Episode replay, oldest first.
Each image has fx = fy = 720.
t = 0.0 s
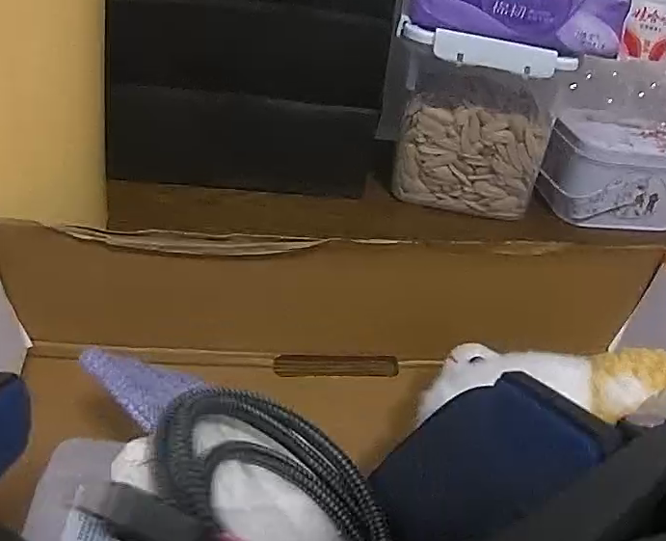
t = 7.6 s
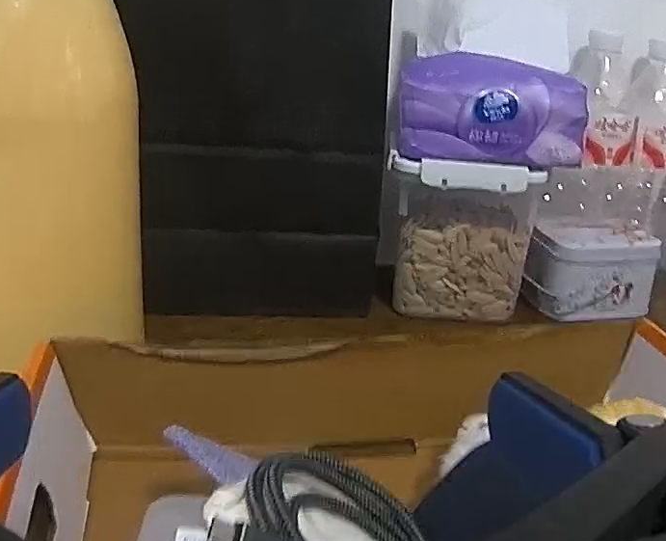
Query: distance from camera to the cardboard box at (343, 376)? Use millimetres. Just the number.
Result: 363
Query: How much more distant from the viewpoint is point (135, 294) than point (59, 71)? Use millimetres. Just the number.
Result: 94
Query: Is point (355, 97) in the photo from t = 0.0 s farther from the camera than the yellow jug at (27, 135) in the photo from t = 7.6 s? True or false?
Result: true
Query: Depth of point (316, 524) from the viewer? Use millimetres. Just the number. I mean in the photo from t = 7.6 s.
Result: 253
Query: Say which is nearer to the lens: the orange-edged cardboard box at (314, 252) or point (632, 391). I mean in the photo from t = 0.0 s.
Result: point (632, 391)
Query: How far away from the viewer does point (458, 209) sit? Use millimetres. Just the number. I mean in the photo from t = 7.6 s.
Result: 516
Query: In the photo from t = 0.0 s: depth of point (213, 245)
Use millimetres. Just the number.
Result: 291
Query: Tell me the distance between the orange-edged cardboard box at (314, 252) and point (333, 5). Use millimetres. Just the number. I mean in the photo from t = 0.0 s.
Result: 196
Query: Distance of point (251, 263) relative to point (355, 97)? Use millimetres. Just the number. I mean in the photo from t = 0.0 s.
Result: 194
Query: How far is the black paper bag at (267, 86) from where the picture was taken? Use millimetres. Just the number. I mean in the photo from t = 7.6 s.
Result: 487
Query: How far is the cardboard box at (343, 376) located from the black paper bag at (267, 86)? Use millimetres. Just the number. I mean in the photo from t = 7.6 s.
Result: 225
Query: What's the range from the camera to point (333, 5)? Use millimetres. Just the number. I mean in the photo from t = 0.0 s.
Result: 420
